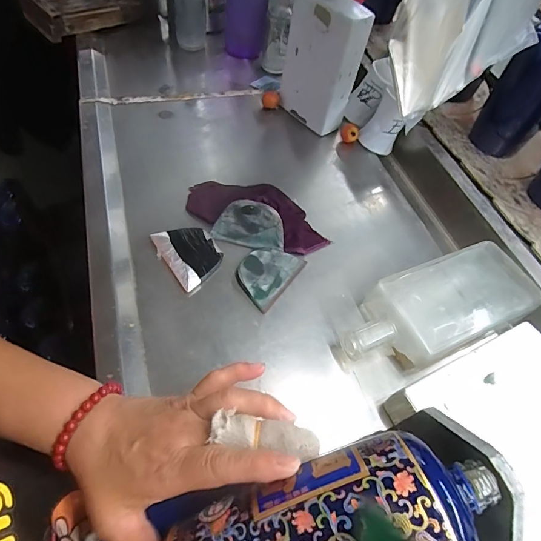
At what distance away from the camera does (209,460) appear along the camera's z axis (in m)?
0.231

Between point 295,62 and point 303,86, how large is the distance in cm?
3.9

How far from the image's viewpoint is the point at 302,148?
0.588 m

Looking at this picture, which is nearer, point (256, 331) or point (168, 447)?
point (168, 447)

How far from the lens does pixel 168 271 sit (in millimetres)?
426

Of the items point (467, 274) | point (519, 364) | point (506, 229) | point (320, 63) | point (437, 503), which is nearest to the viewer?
point (437, 503)

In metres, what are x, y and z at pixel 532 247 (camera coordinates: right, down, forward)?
(0.320, -0.029, 0.476)

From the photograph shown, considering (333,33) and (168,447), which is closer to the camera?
(168,447)

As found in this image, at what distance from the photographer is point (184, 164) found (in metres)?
0.558

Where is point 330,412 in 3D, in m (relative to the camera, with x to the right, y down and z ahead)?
(0.057, 0.134, 0.373)

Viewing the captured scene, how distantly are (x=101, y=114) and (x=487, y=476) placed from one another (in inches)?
23.58

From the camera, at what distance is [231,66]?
2.246 ft

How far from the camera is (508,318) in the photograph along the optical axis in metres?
0.402

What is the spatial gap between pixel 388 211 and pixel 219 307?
10.81 inches

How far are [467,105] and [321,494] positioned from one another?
0.665 metres

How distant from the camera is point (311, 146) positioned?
1.944 ft

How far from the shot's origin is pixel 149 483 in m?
0.235

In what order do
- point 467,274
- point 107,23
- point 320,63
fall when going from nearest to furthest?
point 467,274 → point 320,63 → point 107,23

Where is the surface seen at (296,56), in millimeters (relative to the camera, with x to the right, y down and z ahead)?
(38, -317, 554)

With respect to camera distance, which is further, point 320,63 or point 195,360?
point 320,63

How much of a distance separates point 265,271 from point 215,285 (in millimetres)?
57

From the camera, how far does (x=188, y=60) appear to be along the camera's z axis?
2.277 ft

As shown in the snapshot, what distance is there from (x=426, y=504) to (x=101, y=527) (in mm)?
188
